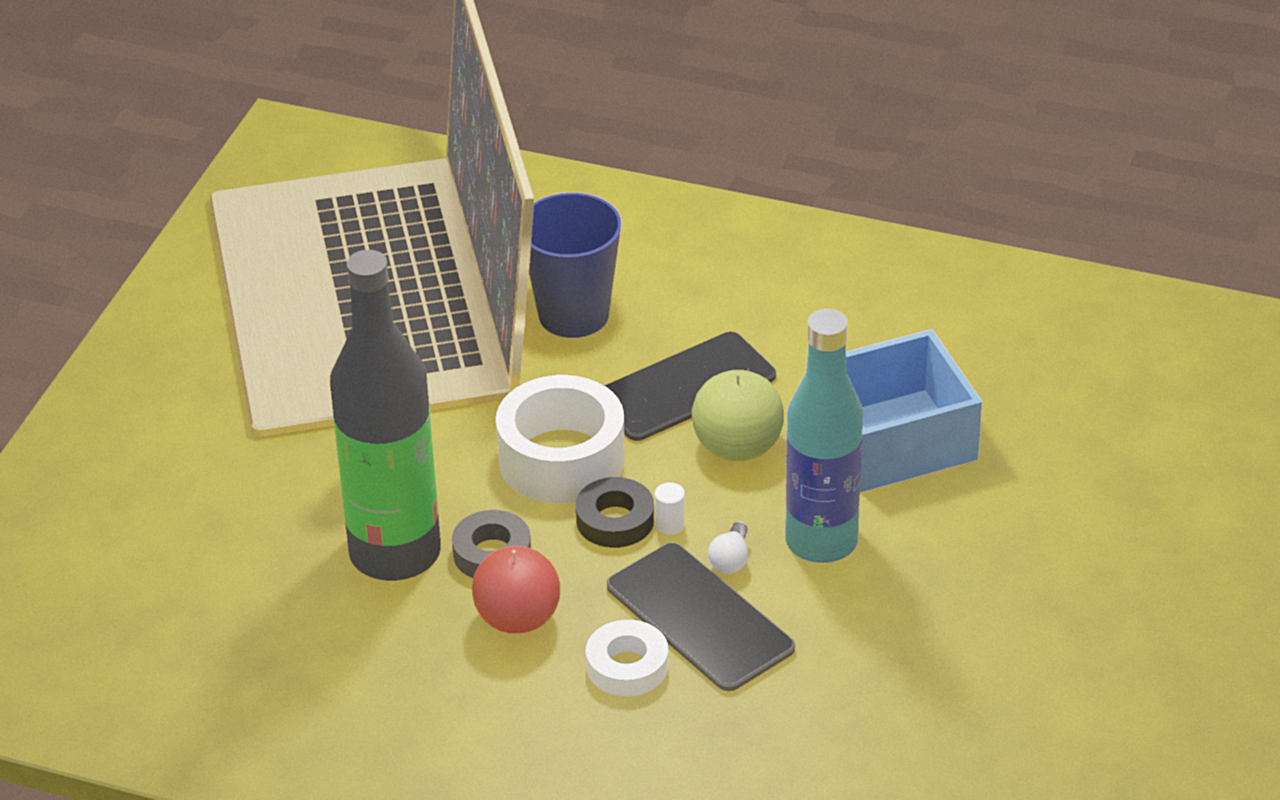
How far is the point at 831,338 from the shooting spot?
7.901 ft

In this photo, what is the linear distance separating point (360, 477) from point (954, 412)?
0.495 metres

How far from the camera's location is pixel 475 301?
2.784 metres

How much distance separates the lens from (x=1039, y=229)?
411.1cm

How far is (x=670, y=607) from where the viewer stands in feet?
8.208

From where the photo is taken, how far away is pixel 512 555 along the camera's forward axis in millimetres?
2469

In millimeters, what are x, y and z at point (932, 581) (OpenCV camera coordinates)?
(235, 146, 2530)

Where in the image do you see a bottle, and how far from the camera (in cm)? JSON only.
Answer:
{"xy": [824, 449], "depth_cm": 246.5}

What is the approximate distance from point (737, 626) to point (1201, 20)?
221.7 cm

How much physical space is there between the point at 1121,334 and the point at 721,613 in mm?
495

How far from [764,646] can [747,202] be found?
22.59 inches

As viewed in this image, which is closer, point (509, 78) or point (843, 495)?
point (843, 495)

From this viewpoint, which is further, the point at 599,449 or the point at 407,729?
the point at 599,449

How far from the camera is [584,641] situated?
2.487 m

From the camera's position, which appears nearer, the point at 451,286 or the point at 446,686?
the point at 446,686

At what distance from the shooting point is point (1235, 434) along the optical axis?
2.654 metres

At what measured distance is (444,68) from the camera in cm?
440.3

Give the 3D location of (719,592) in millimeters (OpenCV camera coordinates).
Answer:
(64, 154, 2513)
